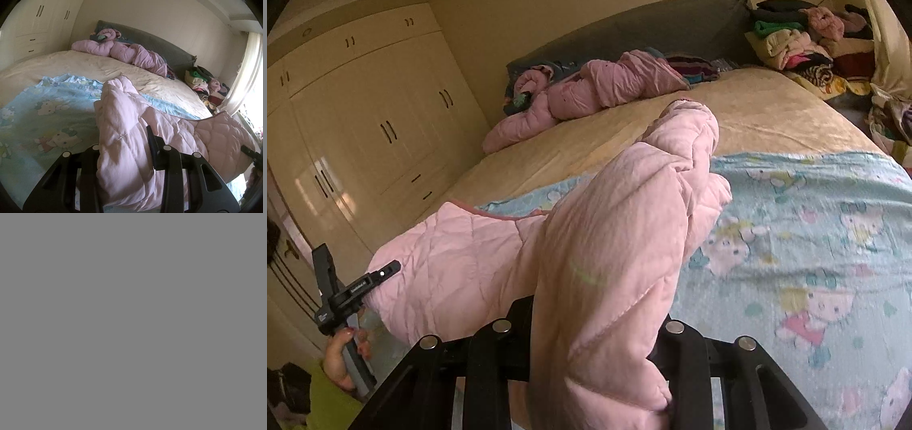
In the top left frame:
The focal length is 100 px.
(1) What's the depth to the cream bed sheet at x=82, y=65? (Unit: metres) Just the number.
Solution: 0.686
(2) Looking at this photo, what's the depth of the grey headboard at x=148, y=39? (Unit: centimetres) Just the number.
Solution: 160.1
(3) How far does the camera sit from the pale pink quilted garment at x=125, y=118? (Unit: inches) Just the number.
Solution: 4.1
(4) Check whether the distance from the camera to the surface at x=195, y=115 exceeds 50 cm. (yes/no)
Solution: yes
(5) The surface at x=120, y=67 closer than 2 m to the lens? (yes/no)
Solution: yes
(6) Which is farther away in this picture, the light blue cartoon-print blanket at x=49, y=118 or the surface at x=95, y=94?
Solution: surface at x=95, y=94
